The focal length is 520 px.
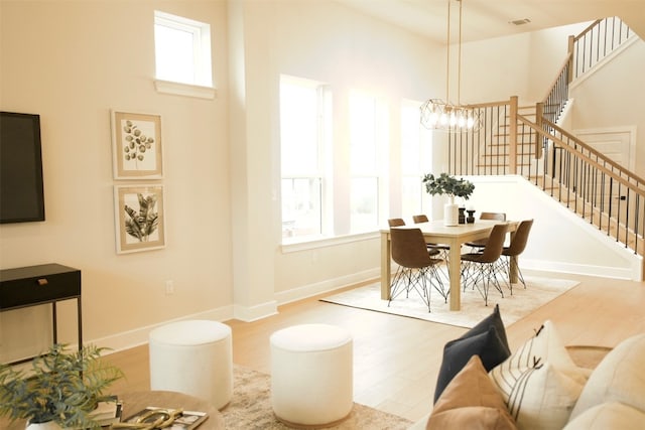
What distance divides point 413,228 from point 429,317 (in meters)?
0.95

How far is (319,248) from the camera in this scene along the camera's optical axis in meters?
6.18

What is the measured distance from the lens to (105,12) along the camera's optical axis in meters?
4.08

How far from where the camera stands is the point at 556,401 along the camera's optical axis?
4.40 feet

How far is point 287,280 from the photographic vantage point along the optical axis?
227 inches

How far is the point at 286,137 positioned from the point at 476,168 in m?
4.82

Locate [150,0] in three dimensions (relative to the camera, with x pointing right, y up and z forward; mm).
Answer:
(-1453, 1815, 4387)

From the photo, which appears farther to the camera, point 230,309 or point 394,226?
point 394,226

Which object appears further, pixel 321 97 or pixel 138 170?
pixel 321 97

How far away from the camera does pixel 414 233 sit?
5324 millimetres

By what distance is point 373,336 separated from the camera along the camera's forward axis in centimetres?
452

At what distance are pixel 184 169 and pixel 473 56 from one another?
6743 mm

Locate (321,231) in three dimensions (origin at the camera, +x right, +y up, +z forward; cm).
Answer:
(-1, -20, 651)

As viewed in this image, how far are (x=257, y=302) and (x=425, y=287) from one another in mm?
1972

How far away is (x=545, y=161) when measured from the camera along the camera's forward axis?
8359 mm

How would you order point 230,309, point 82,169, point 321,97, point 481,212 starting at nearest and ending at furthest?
point 82,169
point 230,309
point 321,97
point 481,212

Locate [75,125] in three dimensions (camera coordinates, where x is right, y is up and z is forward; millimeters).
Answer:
(-1875, 680, 3932)

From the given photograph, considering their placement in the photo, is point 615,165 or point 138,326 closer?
point 138,326

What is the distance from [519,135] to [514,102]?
6.36 feet

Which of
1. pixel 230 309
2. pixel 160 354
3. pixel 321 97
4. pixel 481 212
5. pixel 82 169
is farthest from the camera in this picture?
pixel 481 212

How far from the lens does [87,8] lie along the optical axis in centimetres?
397

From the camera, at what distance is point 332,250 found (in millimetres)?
6371

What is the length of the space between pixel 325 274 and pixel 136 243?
8.40 ft
